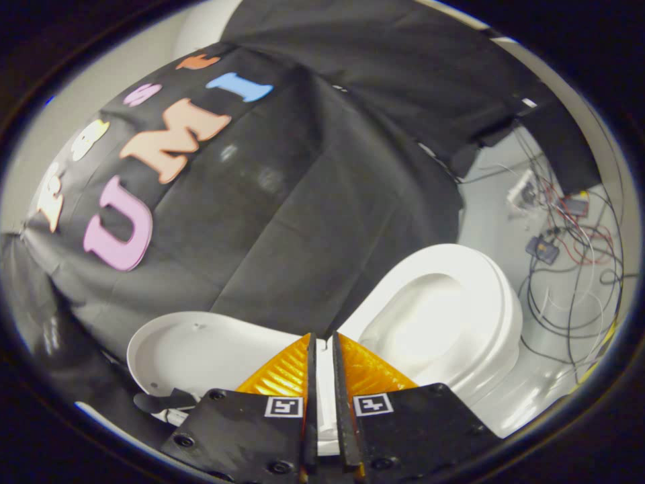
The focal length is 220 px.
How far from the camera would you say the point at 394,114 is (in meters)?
0.84

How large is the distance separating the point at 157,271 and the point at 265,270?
35.9 cm

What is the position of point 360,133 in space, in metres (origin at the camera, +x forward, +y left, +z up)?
(0.807, -0.156, 0.522)

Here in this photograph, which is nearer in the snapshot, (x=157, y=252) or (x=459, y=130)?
(x=157, y=252)

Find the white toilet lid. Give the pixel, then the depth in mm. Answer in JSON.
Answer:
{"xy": [192, 350], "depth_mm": 304}

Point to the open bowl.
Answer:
[422, 322]

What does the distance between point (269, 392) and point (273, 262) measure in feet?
1.95

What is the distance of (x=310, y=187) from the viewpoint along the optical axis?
0.71 metres

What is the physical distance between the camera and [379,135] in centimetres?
83.9

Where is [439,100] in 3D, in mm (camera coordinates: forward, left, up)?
(654, -501, 714)

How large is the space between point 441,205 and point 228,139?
934 mm

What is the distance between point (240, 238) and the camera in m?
0.63

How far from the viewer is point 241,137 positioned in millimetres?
638

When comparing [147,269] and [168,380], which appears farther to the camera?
[147,269]

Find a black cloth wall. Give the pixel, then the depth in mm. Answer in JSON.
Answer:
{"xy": [293, 202], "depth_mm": 691}

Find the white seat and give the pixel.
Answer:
(482, 303)

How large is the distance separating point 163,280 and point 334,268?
56.1 cm

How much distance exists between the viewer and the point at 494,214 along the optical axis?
627 mm

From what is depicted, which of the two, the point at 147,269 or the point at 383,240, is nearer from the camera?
the point at 147,269

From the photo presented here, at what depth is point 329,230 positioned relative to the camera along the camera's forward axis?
72.0 cm

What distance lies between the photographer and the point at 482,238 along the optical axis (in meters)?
0.64
